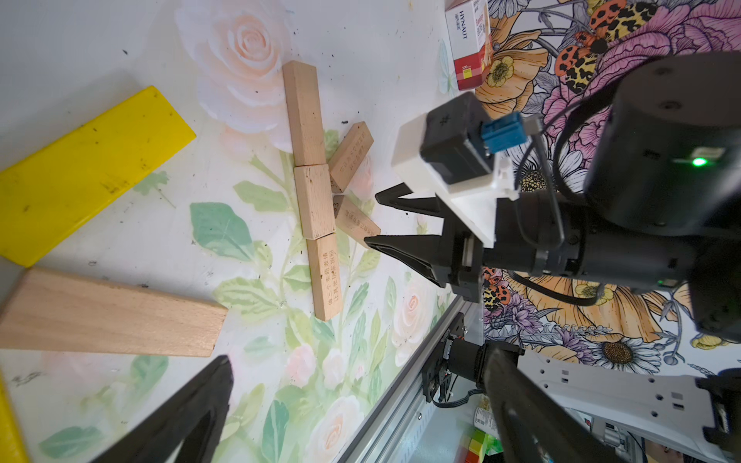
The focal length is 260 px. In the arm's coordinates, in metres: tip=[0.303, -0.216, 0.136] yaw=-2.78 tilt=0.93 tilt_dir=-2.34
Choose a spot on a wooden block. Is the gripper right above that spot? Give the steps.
Wooden block: pixel (63, 312)
Where the gripper would land: (214, 287)
Error right in the picture ≈ -0.067 m
Error up in the picture ≈ 0.012 m (measured parallel to the ground, though from here the point appears below the landing spot)
Picture right, in the arm's axes = (cos(yaw), sin(yaw)) = (cos(-2.78), sin(-2.78)) = (-0.935, -0.354)
Picture up, in the arm's axes = (-sin(yaw), cos(yaw)) = (0.354, -0.935)
Move = error right × picture right + error up × picture up = -0.067 × (-0.935, -0.354) + 0.012 × (0.354, -0.935) = (0.067, 0.012) m
Goal = tip + move = (0.303, -0.216) + (0.067, 0.012) = (0.370, -0.204) m
Distance to move = √(0.067² + 0.012²) = 0.068 m
Lined up (within 0.02 m)? 0.068 ≥ 0.02, so no
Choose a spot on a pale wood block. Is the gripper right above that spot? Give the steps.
Pale wood block: pixel (312, 176)
Where the gripper would land: (214, 287)
Error right in the picture ≈ 0.079 m
Error up in the picture ≈ 0.073 m
Picture right, in the arm's axes = (cos(yaw), sin(yaw)) = (cos(-2.78), sin(-2.78)) = (-0.935, -0.354)
Picture up, in the arm's axes = (-sin(yaw), cos(yaw)) = (0.354, -0.935)
Move = error right × picture right + error up × picture up = 0.079 × (-0.935, -0.354) + 0.073 × (0.354, -0.935) = (-0.048, -0.096) m
Goal = tip + move = (0.303, -0.216) + (-0.048, -0.096) = (0.255, -0.312) m
Distance to move = √((-0.048)² + (-0.096)²) = 0.107 m
Lined up (within 0.02 m)? 0.107 ≥ 0.02, so no
